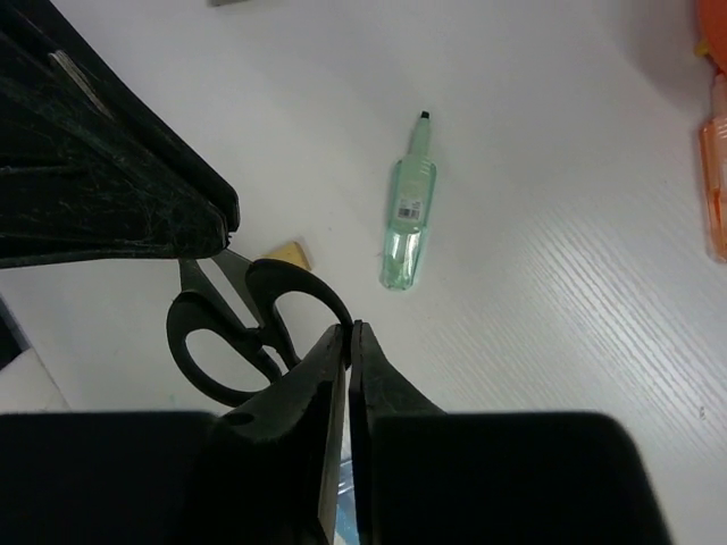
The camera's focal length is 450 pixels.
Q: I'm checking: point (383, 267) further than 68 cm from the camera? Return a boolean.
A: False
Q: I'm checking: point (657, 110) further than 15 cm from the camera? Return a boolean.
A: True
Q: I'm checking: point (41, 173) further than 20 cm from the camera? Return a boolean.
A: False
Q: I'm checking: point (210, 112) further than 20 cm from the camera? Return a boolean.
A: True
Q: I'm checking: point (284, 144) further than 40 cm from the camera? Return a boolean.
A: False
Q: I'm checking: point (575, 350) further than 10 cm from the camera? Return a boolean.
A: True
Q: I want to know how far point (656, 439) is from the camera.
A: Approx. 26.4 cm
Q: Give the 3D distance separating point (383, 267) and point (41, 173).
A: Approx. 21.3 cm
